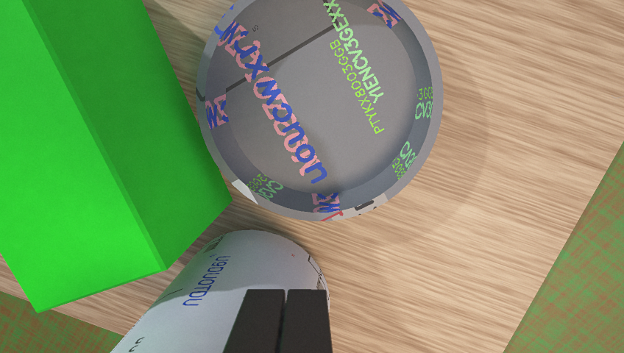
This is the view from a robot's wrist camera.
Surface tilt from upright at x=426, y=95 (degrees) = 14
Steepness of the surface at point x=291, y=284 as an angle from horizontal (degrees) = 90
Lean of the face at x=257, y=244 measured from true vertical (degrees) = 0
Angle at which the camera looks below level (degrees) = 74
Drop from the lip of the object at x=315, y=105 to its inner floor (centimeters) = 1.5
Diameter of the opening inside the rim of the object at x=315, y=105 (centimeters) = 9.0
